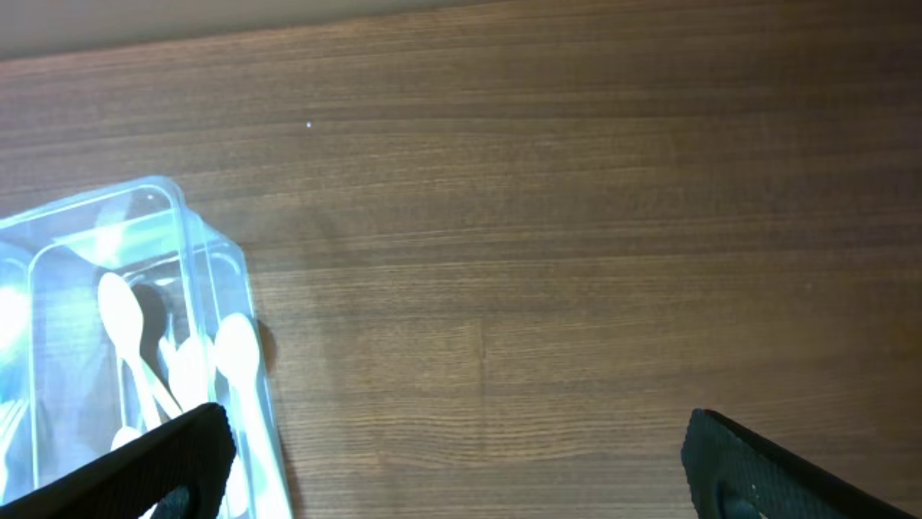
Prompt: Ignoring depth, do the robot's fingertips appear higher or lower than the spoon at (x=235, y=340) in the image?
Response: The robot's fingertips are lower in the image.

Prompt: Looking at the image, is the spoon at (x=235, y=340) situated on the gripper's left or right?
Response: I'm going with left.

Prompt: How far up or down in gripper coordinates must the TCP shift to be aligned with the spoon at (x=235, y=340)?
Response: It's 12.6 centimeters down in the gripper's frame.

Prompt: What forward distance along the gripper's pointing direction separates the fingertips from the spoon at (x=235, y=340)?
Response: Estimated 21.3 centimeters.

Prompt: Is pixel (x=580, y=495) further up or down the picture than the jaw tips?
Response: In the picture, pixel (x=580, y=495) appears further down.

